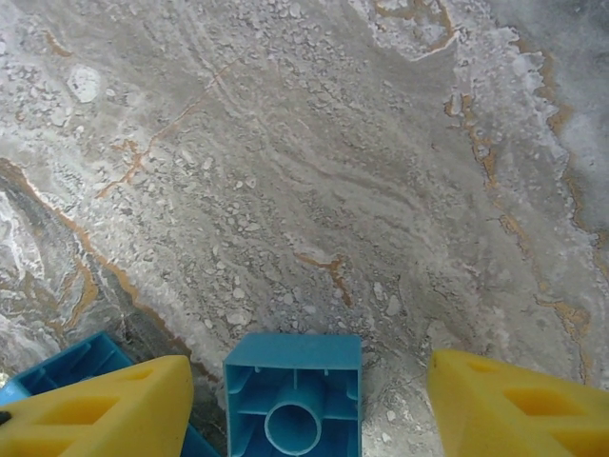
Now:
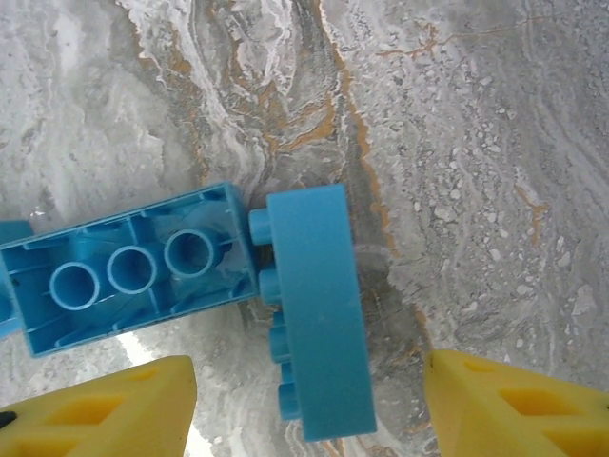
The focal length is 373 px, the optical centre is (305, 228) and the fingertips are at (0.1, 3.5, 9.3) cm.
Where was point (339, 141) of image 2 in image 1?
[107, 296]
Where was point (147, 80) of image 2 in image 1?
out of view
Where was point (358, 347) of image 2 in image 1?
out of view
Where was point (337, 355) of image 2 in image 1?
out of view
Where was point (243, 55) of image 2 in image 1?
out of view
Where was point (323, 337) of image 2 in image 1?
out of view
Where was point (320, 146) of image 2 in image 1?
[94, 309]
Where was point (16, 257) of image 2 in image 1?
out of view
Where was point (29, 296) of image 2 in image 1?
out of view
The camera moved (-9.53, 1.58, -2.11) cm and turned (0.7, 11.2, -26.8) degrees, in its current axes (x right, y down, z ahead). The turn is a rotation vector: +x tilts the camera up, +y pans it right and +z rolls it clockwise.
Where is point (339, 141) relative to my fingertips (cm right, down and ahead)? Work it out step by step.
In image 1: (107, 296)
Lens distortion: small
With the camera's turn undone = (107, 296) rotated by (-0.7, -11.2, 26.8) degrees = (-9, 182)
Disparity in x = -9 − 339 = -348 px
Pixels from centre = -9 − 305 = -314 px
Depth = (focal length × move right − pixels from centre × move ahead) / disparity = (373 × (-9.53) − (-314) × (-2.11)) / (-348) = (-3554.69 − 662.54) / (-348) = -4217.23 / (-348) = 12.1 cm
Right of the camera = (x − centre x) × depth / focal length = (339 − 305) × 12.1 / 373 = 1.1 cm
Down from the camera = (y − centre y) × depth / focal length = (141 − 228) × 12.1 / 373 = -2.8 cm
Offset = (right, down, depth) − fingertips = (1.1, -2.8, 12.1) − (0.1, 3.5, 9.3) = (1.0, -6.3, 2.8) cm
Is that point where the fingertips would close? no
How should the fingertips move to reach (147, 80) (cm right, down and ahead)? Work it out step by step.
In image 1: out of view, so can't triangulate
Estimated depth ≈ 11.8 cm
Right of the camera = (x − centre x) × depth / focal length = (147 − 305) × 11.8 / 373 = -5.0 cm
Down from the camera = (y − centre y) × depth / focal length = (80 − 228) × 11.8 / 373 = -4.7 cm
Offset = (right, down, depth) − fingertips = (-5.0, -4.7, 11.8) − (0.1, 3.5, 9.3) = (-5.1, -8.2, 2.5) cm
Is that point where the fingertips would close? no
